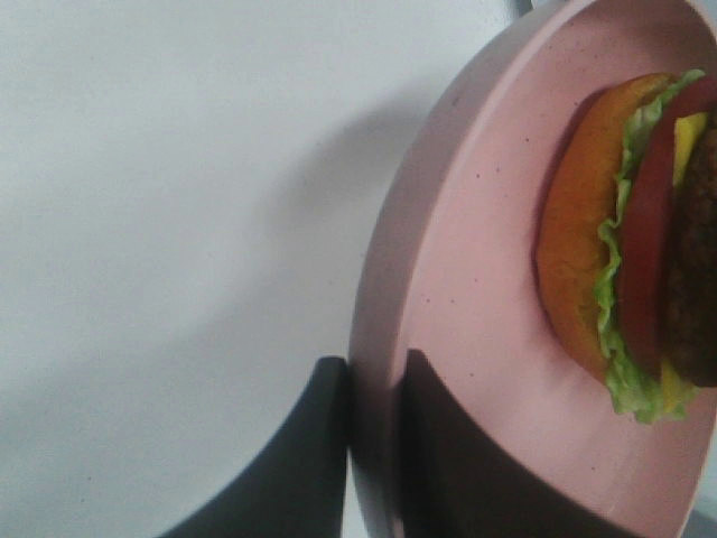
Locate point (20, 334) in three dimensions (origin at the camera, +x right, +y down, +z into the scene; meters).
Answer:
(-0.110, 0.028, 0.184)

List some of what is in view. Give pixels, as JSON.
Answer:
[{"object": "pink plate", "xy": [469, 280]}]

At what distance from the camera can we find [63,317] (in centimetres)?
19.1

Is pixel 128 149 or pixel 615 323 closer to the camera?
pixel 615 323

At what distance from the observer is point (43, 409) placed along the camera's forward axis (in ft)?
0.626

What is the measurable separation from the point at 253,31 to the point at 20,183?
99 mm

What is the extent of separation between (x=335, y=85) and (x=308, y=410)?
18.1 cm

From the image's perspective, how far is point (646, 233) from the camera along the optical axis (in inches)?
5.23

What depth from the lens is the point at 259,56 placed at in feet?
0.721

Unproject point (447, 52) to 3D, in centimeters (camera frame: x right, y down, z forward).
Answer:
(4.4, -9.8, 28.1)

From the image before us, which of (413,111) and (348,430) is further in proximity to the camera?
(413,111)

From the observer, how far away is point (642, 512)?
179mm

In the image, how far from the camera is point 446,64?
0.282m

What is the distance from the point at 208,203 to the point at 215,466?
0.361 feet

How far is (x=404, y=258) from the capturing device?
93 mm

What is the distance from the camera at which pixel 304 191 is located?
242 millimetres

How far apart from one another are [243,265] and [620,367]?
0.144 m

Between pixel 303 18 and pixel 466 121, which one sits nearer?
pixel 466 121
